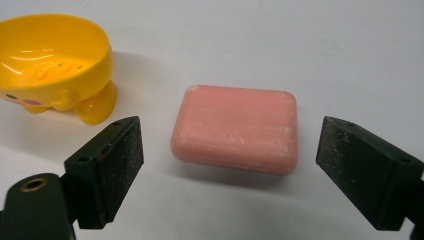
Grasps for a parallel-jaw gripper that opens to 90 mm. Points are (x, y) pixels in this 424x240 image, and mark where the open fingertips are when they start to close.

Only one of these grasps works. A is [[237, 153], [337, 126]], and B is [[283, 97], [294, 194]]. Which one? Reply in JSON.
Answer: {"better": "B", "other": "finger_hits_object"}

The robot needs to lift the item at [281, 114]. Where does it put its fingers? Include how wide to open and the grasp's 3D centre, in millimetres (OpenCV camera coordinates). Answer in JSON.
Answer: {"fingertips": [[249, 87], [250, 203]], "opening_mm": 89, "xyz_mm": [27, 12, 152]}

